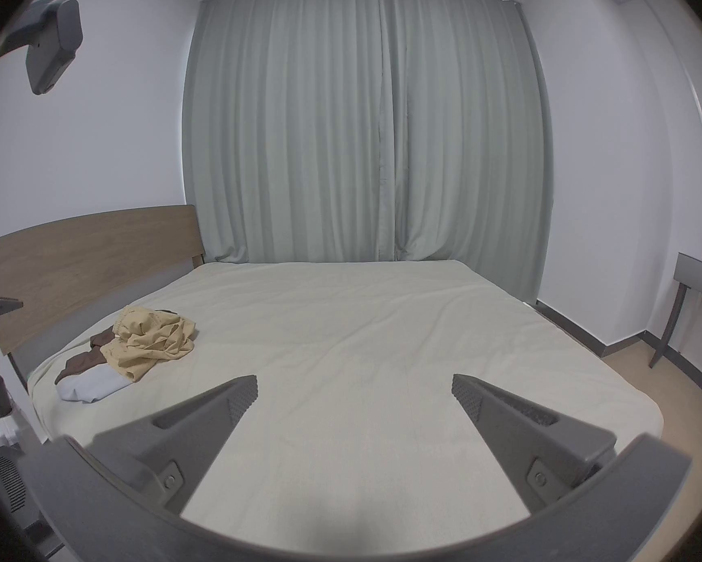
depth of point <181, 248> 4.0 ft
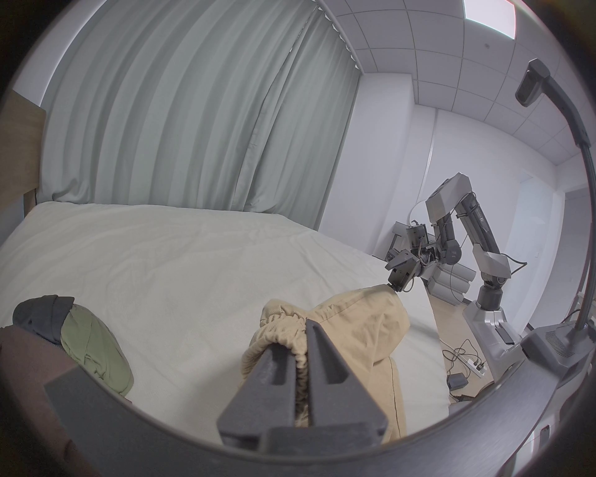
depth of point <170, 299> 0.9 ft
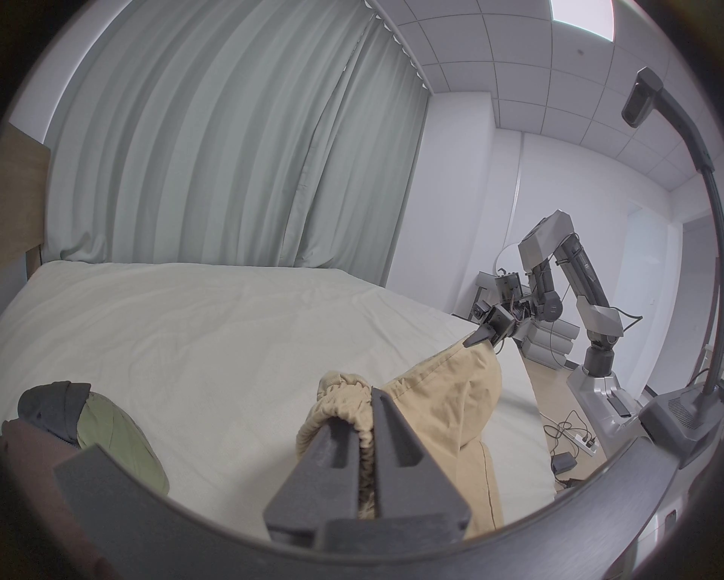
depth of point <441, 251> 6.5 ft
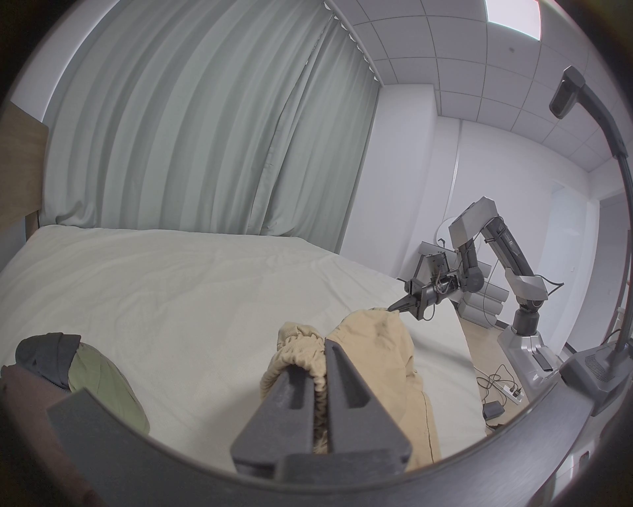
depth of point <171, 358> 0.6 ft
